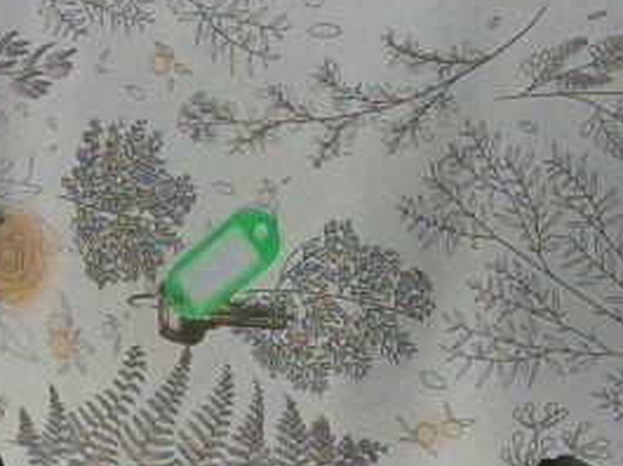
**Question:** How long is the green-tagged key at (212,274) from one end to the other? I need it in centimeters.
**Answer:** About 5.1cm.

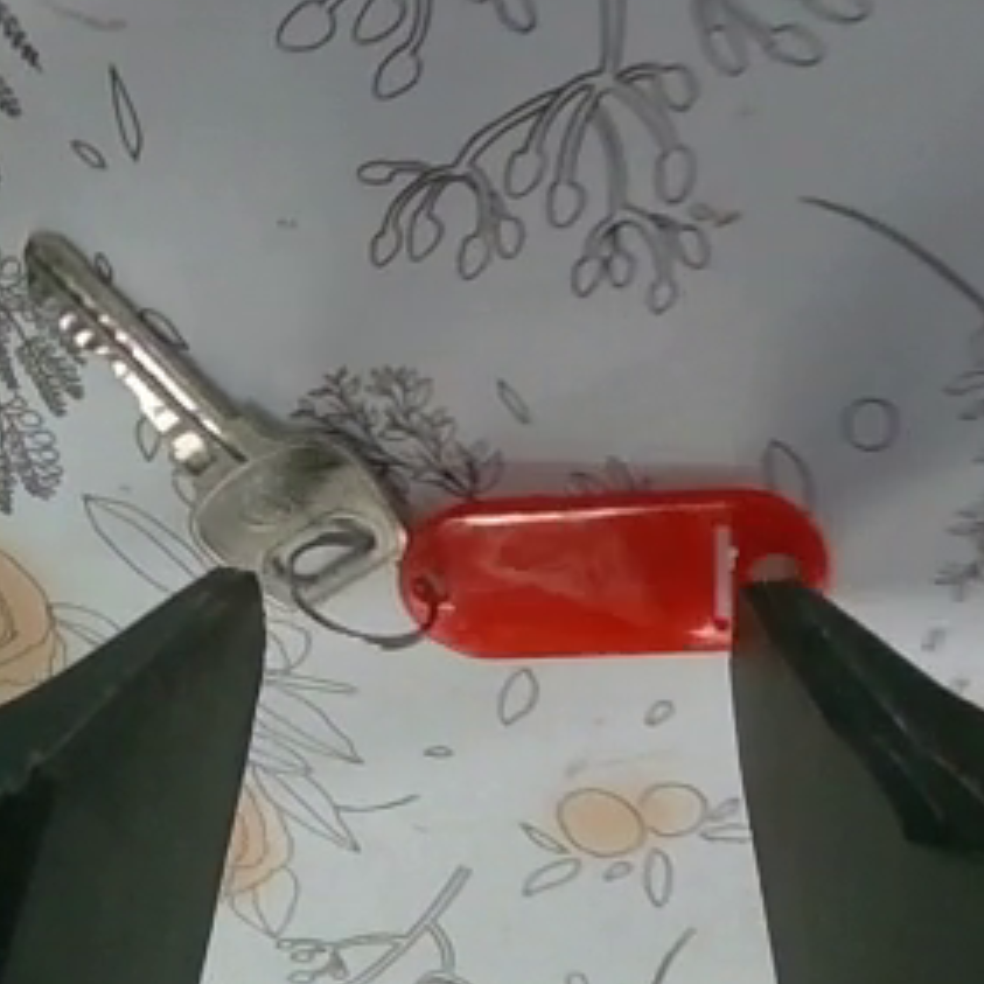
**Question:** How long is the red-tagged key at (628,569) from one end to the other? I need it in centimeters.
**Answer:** About 4.9cm.

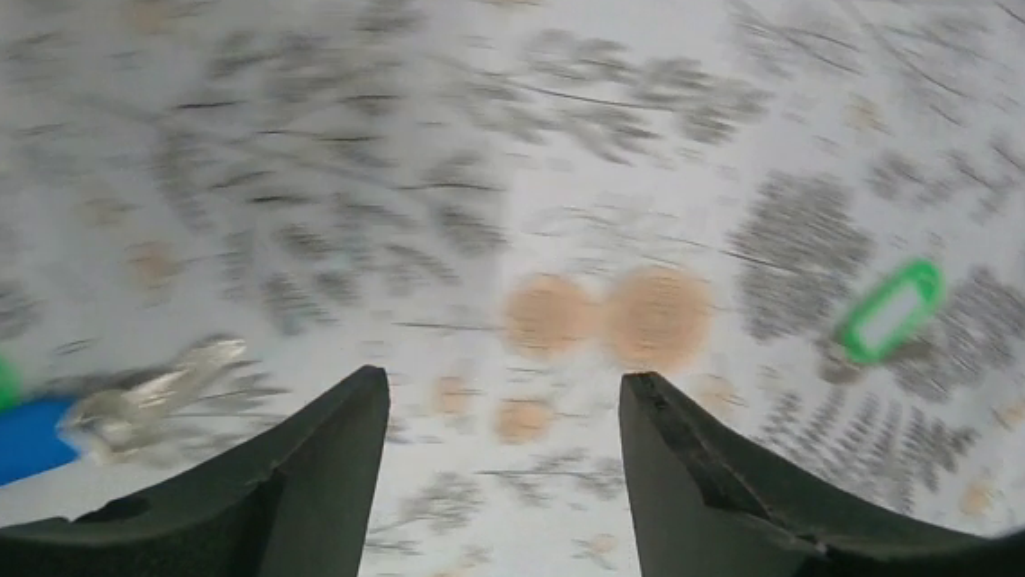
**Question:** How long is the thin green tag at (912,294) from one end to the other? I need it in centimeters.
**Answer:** About 4.9cm.

